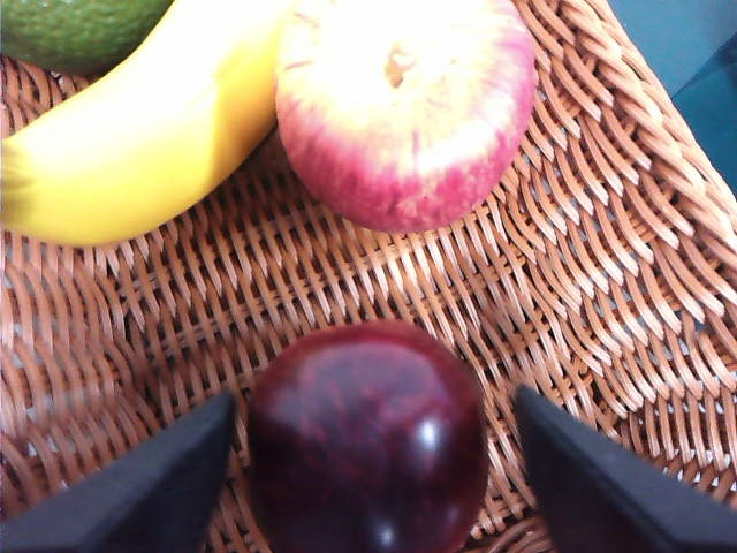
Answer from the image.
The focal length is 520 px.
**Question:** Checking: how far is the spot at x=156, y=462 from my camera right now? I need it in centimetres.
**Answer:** About 8.9 centimetres

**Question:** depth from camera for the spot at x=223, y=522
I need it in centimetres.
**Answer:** About 15.7 centimetres

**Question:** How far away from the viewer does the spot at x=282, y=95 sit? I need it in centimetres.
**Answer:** About 13.1 centimetres

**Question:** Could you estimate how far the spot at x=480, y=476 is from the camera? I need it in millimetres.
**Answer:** About 111 millimetres

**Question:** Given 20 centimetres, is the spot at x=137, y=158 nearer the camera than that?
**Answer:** Yes

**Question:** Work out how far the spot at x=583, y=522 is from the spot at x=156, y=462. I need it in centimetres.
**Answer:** About 7.4 centimetres

